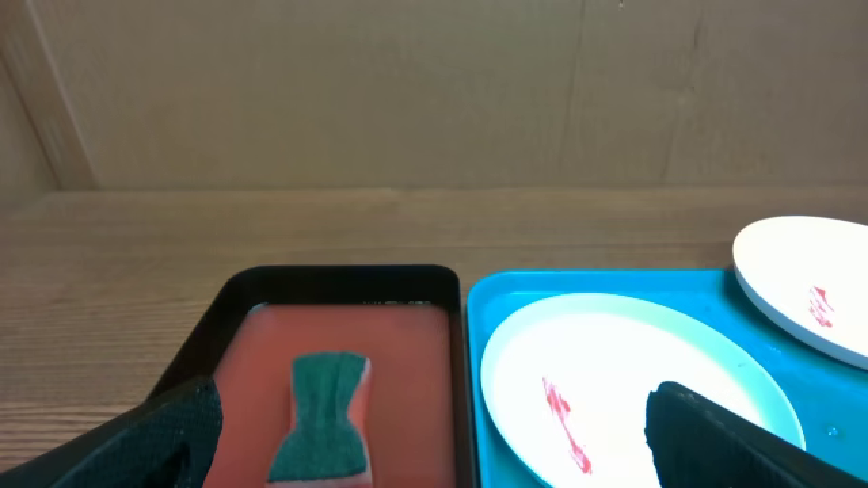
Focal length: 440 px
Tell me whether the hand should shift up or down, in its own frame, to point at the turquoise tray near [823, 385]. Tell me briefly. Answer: You'd move down.
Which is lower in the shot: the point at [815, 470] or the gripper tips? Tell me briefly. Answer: In the shot, the point at [815, 470] appears lower than the gripper tips.
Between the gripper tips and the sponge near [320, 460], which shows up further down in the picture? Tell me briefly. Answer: In the picture, the sponge near [320, 460] appears further down.
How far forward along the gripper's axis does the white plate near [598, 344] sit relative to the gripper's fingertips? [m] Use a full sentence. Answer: In the pointing direction, the distance still to close between the jaws and the white plate near [598, 344] is 0.196 meters.
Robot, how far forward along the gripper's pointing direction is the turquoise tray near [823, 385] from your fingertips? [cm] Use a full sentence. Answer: Depth-wise, along the approach, the turquoise tray near [823, 385] lies in front of the fingers by 15.6 centimeters.
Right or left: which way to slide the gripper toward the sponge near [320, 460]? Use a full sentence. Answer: To grasp the sponge near [320, 460], the jaws have to slide left.
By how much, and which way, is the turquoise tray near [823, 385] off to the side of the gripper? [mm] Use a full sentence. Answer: I need to move sideways to line up with the turquoise tray near [823, 385], and the move is 266 millimeters right.
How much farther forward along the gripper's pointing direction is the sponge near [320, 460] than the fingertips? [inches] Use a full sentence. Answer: Measured along the approach axis, the fingertips are short of the sponge near [320, 460] by 3.4 inches.
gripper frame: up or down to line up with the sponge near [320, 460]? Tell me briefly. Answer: Go down.
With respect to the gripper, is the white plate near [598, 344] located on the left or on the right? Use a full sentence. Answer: Relative to my fingers, the white plate near [598, 344] is on my right.
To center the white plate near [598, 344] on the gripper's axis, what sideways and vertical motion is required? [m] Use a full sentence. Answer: It's 0.124 meters right and 0.143 meters down in the gripper's frame.
